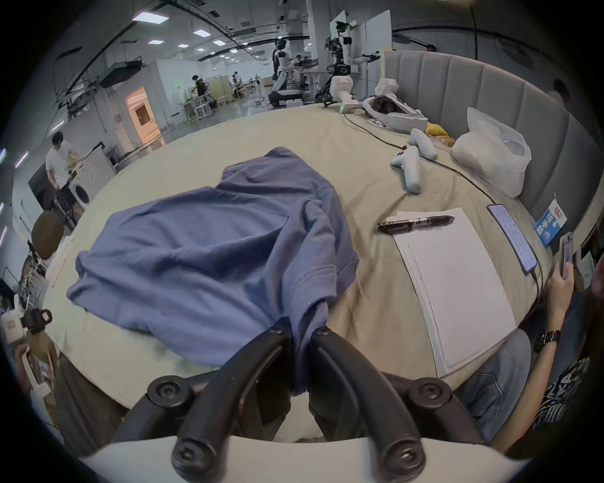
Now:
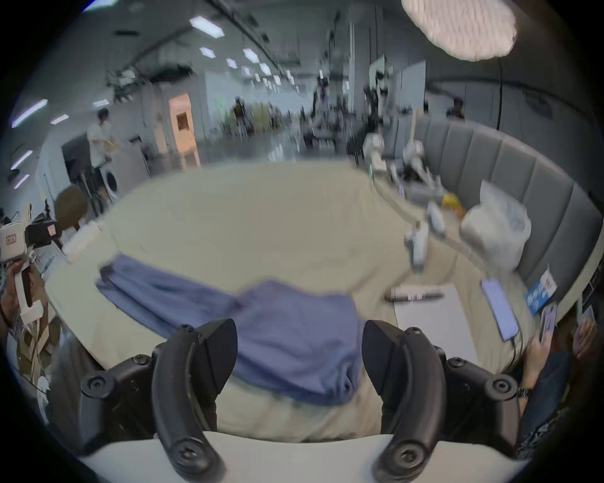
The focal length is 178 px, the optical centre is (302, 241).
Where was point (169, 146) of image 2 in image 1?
[134, 143]
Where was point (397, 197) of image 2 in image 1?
[375, 126]
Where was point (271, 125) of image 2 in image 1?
[234, 95]
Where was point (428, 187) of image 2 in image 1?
[408, 114]
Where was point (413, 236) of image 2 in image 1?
[401, 158]
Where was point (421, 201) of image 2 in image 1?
[402, 129]
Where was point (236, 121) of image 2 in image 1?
[197, 100]
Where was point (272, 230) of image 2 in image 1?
hidden
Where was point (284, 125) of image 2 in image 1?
[247, 93]
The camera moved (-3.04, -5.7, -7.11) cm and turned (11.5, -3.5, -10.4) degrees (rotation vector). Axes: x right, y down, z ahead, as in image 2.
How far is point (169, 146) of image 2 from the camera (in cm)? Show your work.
Same point in image 1: (134, 143)
Lens distortion: too large to triangulate
Depth ≈ 523.3 cm
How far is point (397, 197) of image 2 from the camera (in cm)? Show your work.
Same point in image 1: (375, 126)
Lens distortion: too large to triangulate
Depth ≈ 61.0 cm
